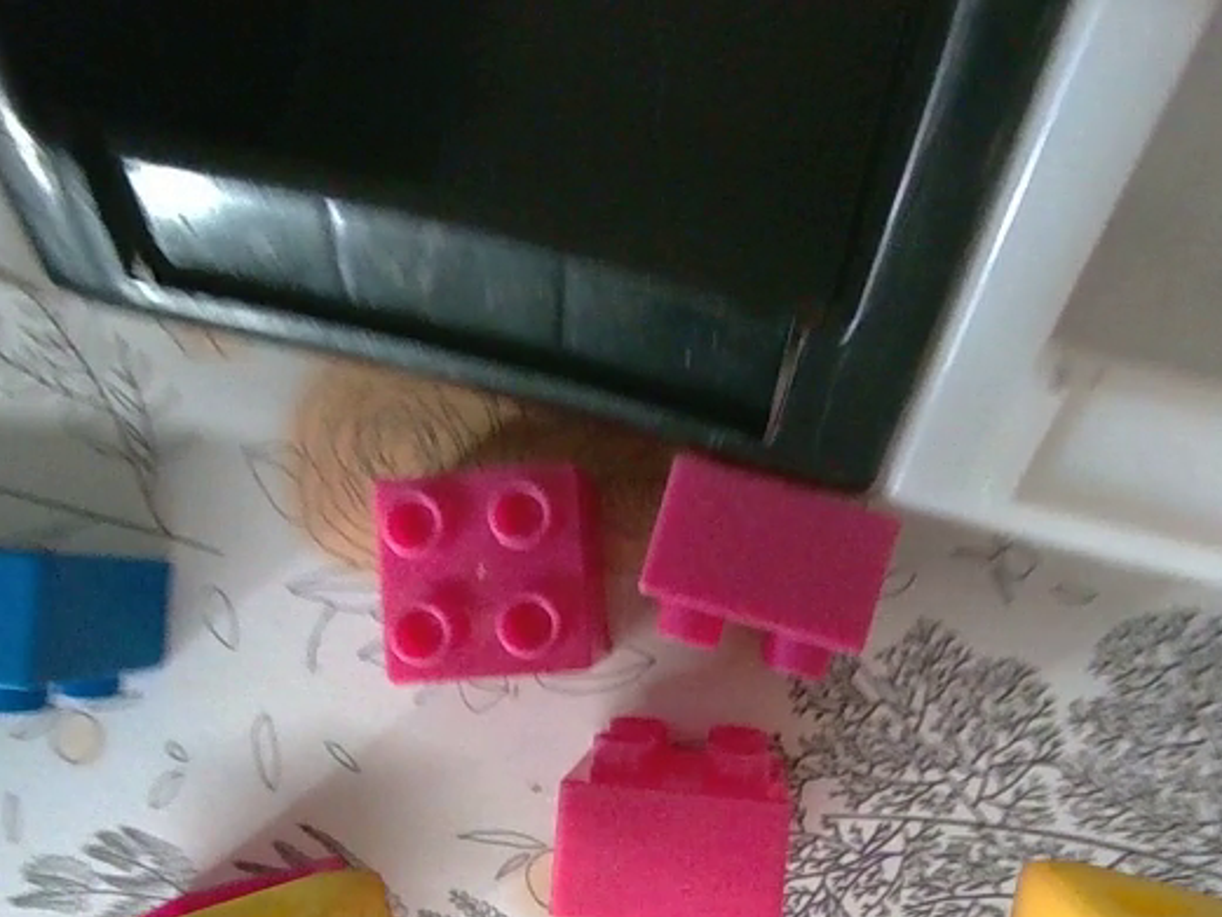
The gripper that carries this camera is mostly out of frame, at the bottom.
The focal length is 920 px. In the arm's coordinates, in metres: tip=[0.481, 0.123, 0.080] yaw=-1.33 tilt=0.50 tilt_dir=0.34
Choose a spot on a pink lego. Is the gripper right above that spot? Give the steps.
Pink lego: pixel (669, 826)
Going straight down, the gripper lands at: (712, 842)
Error right in the picture: about -0.006 m
Error up in the picture: about 0.002 m
Picture right, in the arm's axes = (cos(yaw), sin(yaw)) = (cos(-1.33), sin(-1.33)) = (0.238, -0.971)
Picture up, in the arm's axes = (-sin(yaw), cos(yaw)) = (0.971, 0.238)
Move = error right * picture right + error up * picture up = -0.006 * (0.238, -0.971) + 0.002 * (0.971, 0.238) = (0.001, 0.006) m
New position = tip + move = (0.481, 0.123) + (0.001, 0.006) = (0.482, 0.129) m
Distance to move = sqrt(0.001^2 + 0.006^2) = 0.006 m
Lined up (within 0.02 m)? 0.006 < 0.02, so yes
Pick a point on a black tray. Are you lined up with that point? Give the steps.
Black tray: pixel (521, 165)
Going straight down, the gripper lands at: (712, 842)
Error right in the picture: about -0.031 m
Error up in the picture: about 0.108 m
Picture right, in the arm's axes = (cos(yaw), sin(yaw)) = (cos(-1.33), sin(-1.33)) = (0.238, -0.971)
Picture up, in the arm's axes = (-sin(yaw), cos(yaw)) = (0.971, 0.238)
Move = error right * picture right + error up * picture up = -0.031 * (0.238, -0.971) + 0.108 * (0.971, 0.238) = (0.097, 0.056) m
New position = tip + move = (0.481, 0.123) + (0.097, 0.056) = (0.578, 0.179) m
Distance to move = sqrt(0.097^2 + 0.056^2) = 0.112 m
Lined up (within 0.02 m)? 0.112 >= 0.02, so no
